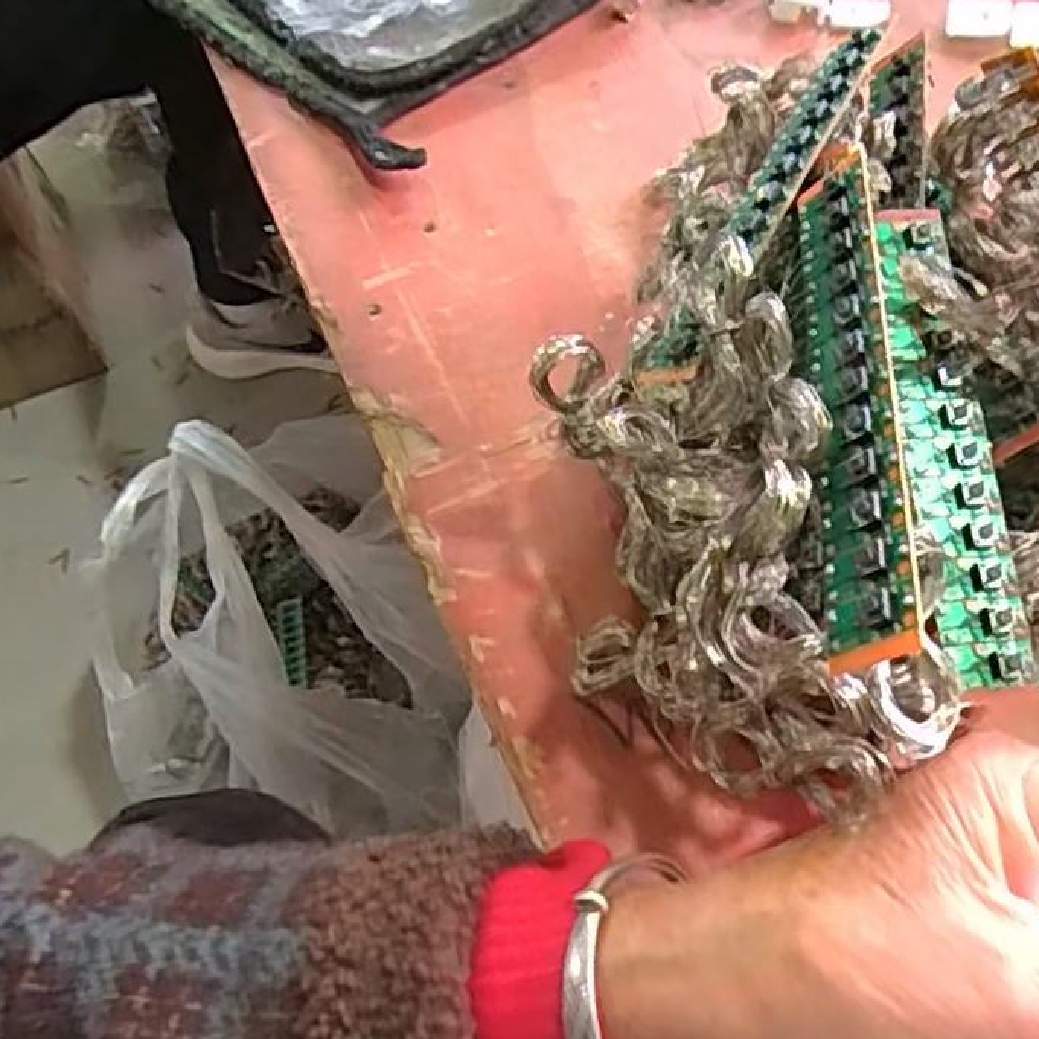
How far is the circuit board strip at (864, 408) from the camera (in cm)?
20.6
